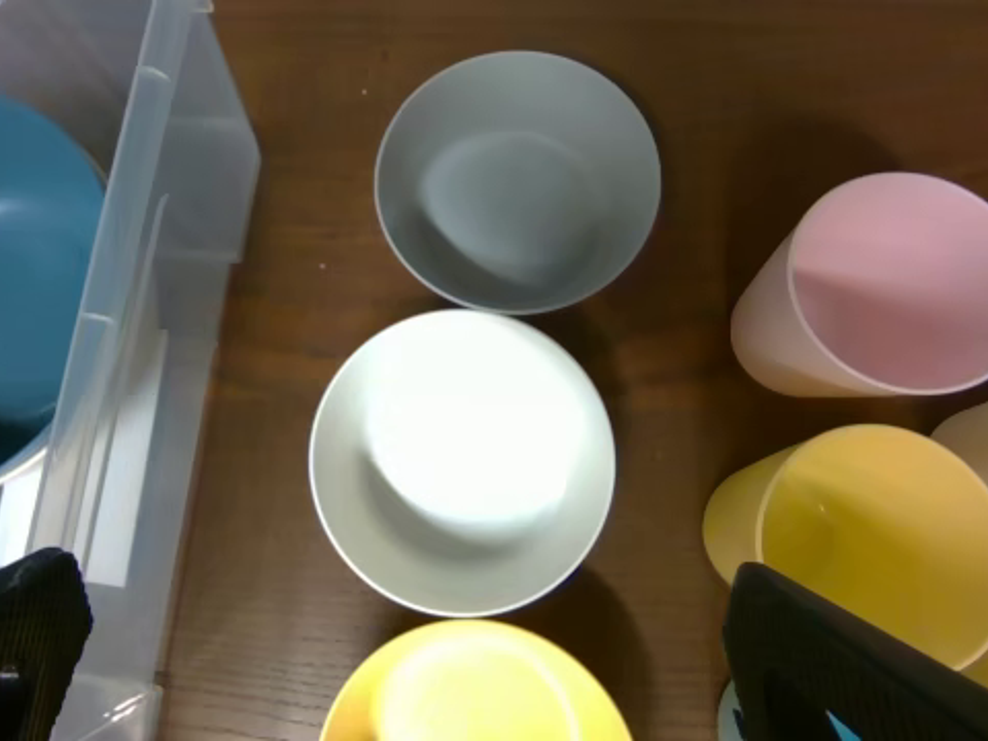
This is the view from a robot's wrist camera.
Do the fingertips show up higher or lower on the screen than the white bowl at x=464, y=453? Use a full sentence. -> In the photo, the fingertips appear lower than the white bowl at x=464, y=453.
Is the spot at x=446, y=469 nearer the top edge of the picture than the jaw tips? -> Yes.
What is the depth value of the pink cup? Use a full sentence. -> The depth of the pink cup is 27.3 cm.
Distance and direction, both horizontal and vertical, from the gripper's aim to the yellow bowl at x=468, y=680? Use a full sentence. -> In the wrist camera view, aligning the jaws with the yellow bowl at x=468, y=680 takes a move of 3.1 cm right and 17.0 cm down.
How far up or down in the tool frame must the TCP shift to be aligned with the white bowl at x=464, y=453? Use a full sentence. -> The up/down offset of the white bowl at x=464, y=453 from the tool axis, in gripper coordinates, is 9.1 cm down.
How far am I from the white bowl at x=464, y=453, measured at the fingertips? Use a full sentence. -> The distance from the fingertips to the white bowl at x=464, y=453 is 21.2 cm.
